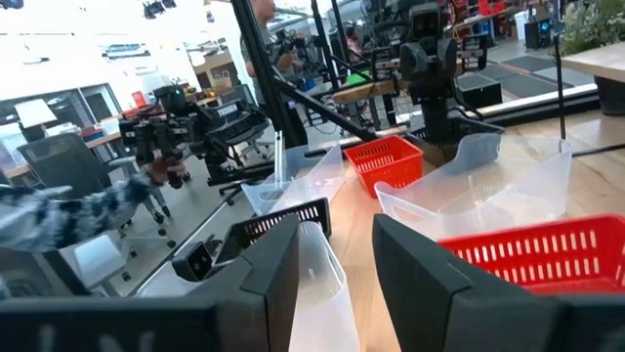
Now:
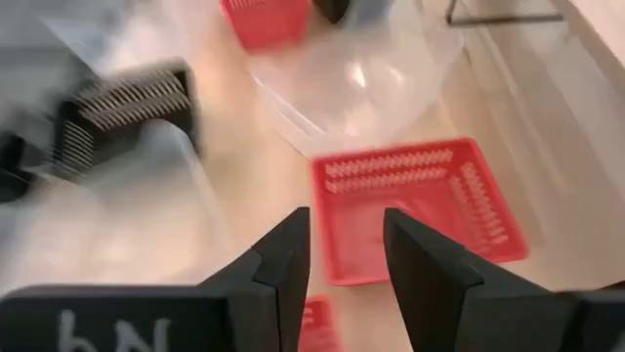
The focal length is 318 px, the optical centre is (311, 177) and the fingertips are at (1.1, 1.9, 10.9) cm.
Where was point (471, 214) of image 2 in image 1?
out of view
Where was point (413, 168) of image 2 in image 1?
[553, 255]
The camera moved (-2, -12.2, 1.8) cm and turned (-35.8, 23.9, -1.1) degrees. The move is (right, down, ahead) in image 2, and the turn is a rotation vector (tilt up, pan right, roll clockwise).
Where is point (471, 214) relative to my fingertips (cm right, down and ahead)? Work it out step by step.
Match in image 1: out of view, so can't triangulate
Estimated depth ~ 30.5 cm
Right of the camera = (x - centre x) * depth / focal length = (471 - 311) * 30.5 / 318 = 15.3 cm
Down from the camera = (y - centre y) * depth / focal length = (214 - 177) * 30.5 / 318 = 3.5 cm
From the fingertips = (right, down, depth) - fingertips = (15.3, 3.5, 30.5) - (1.1, 1.9, 10.9) = (14.2, 1.6, 19.6) cm
Between the fingers? no
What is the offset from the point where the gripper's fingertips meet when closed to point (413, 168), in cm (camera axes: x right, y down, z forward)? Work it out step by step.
Match in image 1: (553, 255)
Lens distortion: small
Without the rotation = (553, 255) rotated by (35.8, -23.9, 1.1) degrees = (390, 53)
Disparity in y = 53 - 168 = -115 px
Pixels from centre = 53 - 177 = -124 px
Depth = (focal length * move down - pixels from centre * move ahead) / disparity = (318 * (-12.2) - (-124) * 1.8) / (-115) = (-3879.6 - (-223.2)) / (-115) = -3656.4 / (-115) = 31.8 cm
Right of the camera = (x - centre x) * depth / focal length = (413 - 311) * 31.8 / 318 = 10.2 cm
Down from the camera = (y - centre y) * depth / focal length = (168 - 177) * 31.8 / 318 = -0.9 cm
From the fingertips = (right, down, depth) - fingertips = (10.2, -0.9, 31.8) - (1.1, 1.9, 10.9) = (9.1, -2.8, 20.9) cm
Between the fingers? no
